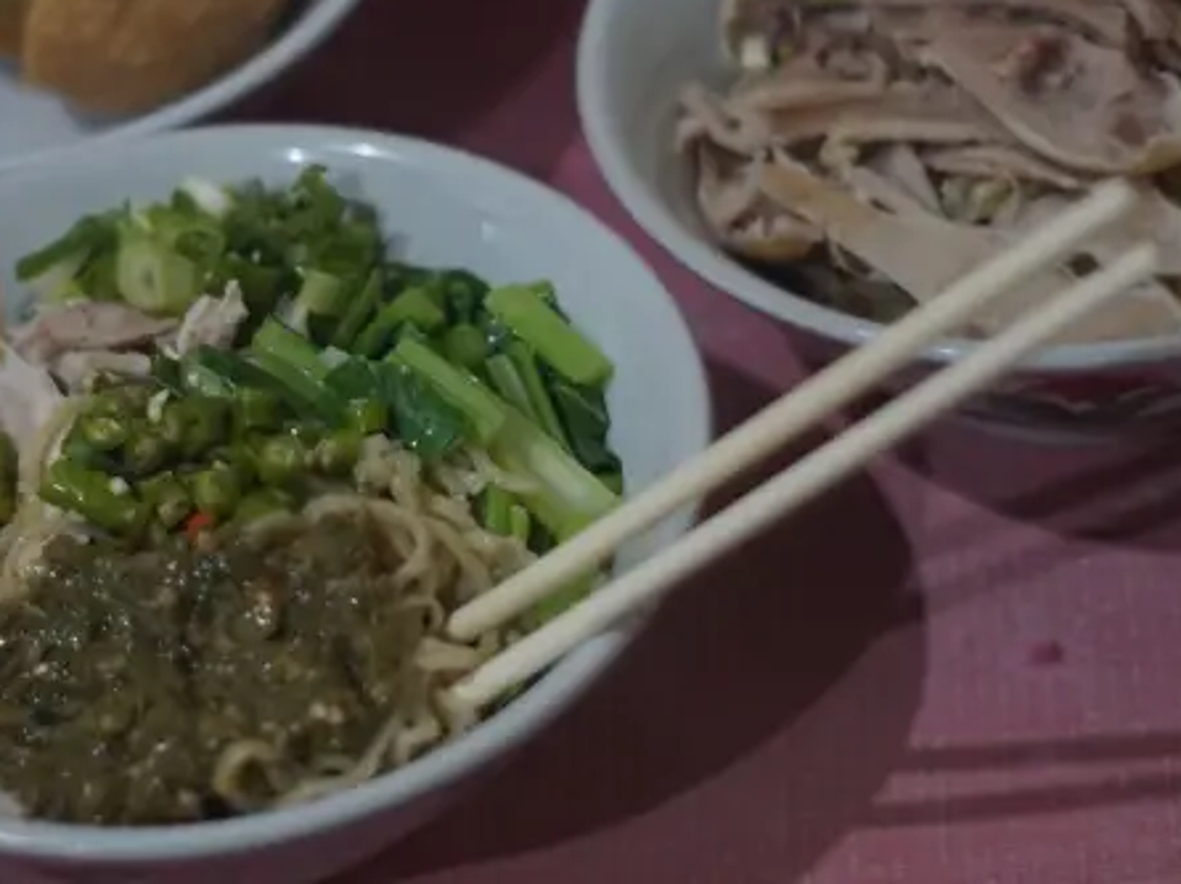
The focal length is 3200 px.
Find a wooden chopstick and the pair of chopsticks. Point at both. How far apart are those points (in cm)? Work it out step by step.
Wooden chopstick: at (803, 477), depth ≈ 51.0 cm
Pair of chopsticks: at (787, 430), depth ≈ 51.8 cm
Difference across the image ≈ 0.7 cm
Depth difference = 51.8 - 51.0 = 0.8 cm
Distance = sqrt(difference across the image^2 + depth difference^2) = sqrt(0.7^2 + 0.8^2) = 1.1 cm
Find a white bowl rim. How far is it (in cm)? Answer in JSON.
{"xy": [144, 840], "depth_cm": 51.5}
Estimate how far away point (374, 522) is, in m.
0.566
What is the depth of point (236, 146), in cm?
63.9
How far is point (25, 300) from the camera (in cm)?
63.4
